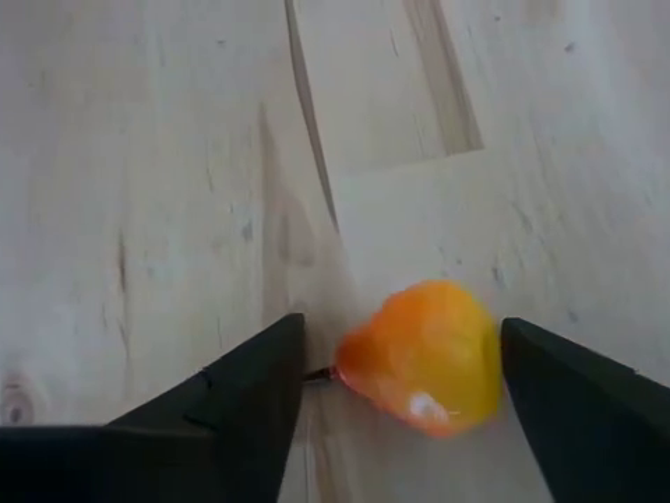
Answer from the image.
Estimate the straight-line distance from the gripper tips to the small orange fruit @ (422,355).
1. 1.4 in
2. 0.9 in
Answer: 2. 0.9 in
